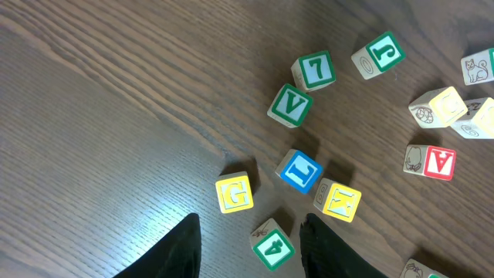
Looking from the camera, on which side of the yellow cube at (235,200) would you find the yellow block at (343,197), left or right?
=> right
After a horizontal mirror of the image, is the yellow cube at (235,200) found to the right or left of the yellow block at (343,197)?
=> right
